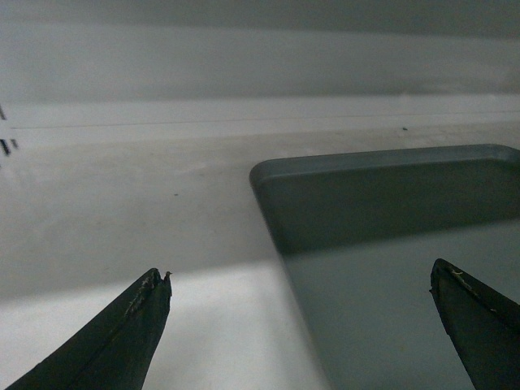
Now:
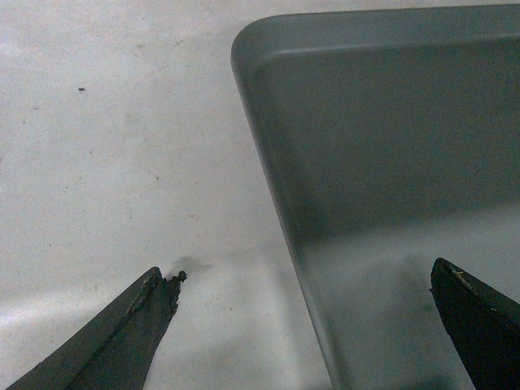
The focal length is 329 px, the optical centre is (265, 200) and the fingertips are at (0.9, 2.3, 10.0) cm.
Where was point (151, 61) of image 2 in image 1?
[208, 181]
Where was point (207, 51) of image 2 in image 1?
[236, 176]
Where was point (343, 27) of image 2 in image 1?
[306, 163]
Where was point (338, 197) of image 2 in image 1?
[301, 237]
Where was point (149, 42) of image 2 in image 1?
[206, 173]
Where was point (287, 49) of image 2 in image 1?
[275, 174]
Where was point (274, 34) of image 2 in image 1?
[269, 167]
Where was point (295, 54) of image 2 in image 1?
[279, 176]
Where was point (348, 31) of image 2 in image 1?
[309, 165]
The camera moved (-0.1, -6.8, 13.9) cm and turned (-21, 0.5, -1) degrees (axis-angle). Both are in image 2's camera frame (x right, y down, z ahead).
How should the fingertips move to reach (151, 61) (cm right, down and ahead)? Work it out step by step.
In image 1: (208, 181)
Lens distortion: small
Corrected for the turn = (208, 181) rotated by (21, -0.5, 1) degrees = (201, 50)
Shift in x = 201 - 151 = 50 px
Pixels from centre = 201 - 265 = -64 px
Depth = (focal length * move right - pixels from centre * move ahead) / shift = (329 * (-0.1) - (-64) * 13.9) / 50 = (-32.9 - (-889.6)) / 50 = 856.7 / 50 = 17.1 cm
Right of the camera = (x - centre x) * depth / focal length = (151 - 265) * 17.1 / 329 = -5.9 cm
Down from the camera = (y - centre y) * depth / focal length = (61 - 200) * 17.1 / 329 = -7.2 cm
Offset = (right, down, depth) - fingertips = (-5.9, -7.2, 17.1) - (0.9, 2.3, 10.0) = (-6.8, -9.5, 7.1) cm
Would closing now pinch that exact spot? no
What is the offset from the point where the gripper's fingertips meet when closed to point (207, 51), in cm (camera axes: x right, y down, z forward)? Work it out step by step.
In image 1: (236, 176)
Lens distortion: small, but there's too little parallax to triangulate reliably
Depth: about 18.1 cm
Right of the camera = (x - centre x) * depth / focal length = (207 - 265) * 18.1 / 329 = -3.2 cm
Down from the camera = (y - centre y) * depth / focal length = (51 - 200) * 18.1 / 329 = -8.2 cm
Offset = (right, down, depth) - fingertips = (-3.2, -8.2, 18.1) - (0.9, 2.3, 10.0) = (-4.1, -10.5, 8.1) cm
Would closing now pinch that exact spot? no
